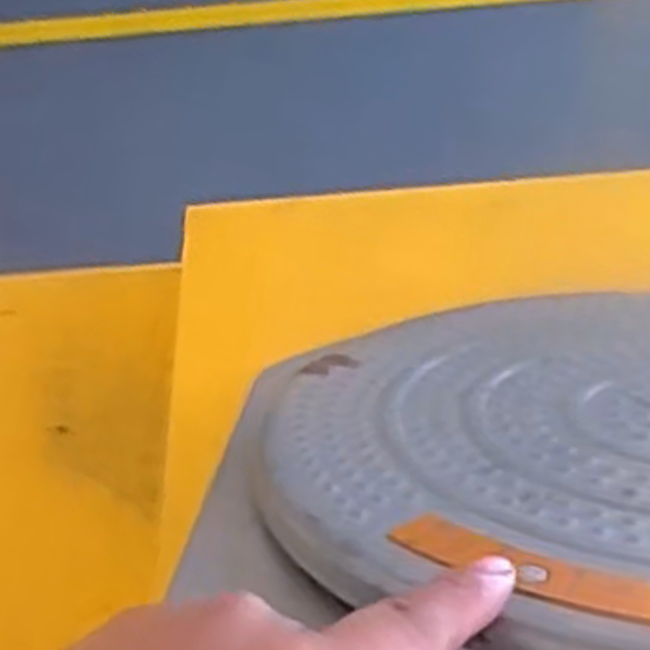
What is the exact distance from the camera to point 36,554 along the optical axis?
0.64 metres

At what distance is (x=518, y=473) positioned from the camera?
40.8 centimetres

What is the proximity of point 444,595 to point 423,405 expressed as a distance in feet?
0.54

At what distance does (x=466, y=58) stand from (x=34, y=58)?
3.466 ft

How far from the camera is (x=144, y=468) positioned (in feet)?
2.19

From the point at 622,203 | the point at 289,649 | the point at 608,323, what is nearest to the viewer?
the point at 289,649

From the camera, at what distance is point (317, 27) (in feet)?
9.51

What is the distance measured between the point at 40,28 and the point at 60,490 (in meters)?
2.37

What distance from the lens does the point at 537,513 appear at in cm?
38.0

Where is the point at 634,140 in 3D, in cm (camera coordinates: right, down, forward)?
(73.4, -43.9, 279.5)

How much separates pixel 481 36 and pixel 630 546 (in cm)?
260.0

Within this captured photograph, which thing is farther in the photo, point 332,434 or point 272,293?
point 272,293

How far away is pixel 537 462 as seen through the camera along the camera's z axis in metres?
0.42

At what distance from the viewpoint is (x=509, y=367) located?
0.51 meters

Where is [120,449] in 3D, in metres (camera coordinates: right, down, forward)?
(-0.118, 0.071, 0.680)

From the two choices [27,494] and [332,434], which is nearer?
[332,434]

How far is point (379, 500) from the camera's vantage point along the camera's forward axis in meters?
0.39

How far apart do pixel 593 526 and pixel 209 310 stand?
0.34 meters

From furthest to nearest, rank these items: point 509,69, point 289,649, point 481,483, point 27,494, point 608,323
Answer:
1. point 509,69
2. point 27,494
3. point 608,323
4. point 481,483
5. point 289,649

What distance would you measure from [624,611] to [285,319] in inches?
14.88

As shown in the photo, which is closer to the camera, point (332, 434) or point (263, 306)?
point (332, 434)

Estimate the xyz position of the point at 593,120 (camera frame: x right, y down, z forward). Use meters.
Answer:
(0.645, -0.493, 2.824)

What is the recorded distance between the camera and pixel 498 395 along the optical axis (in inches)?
18.72
